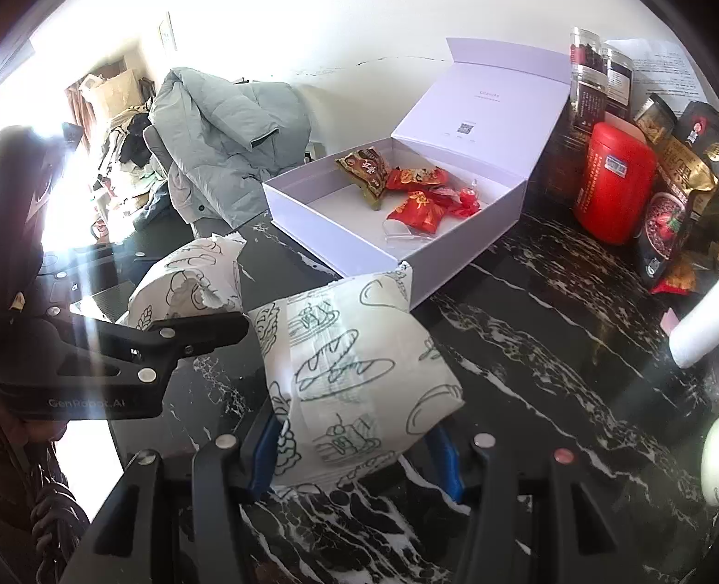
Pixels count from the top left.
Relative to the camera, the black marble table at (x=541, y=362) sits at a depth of 184 mm.
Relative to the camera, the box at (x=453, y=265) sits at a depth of 245 mm.
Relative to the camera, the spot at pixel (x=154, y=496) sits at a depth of 43 mm.
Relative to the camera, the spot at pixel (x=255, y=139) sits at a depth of 682 mm.
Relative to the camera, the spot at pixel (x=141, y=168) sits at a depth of 1456 mm.
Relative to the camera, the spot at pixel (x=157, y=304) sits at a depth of 108 mm.
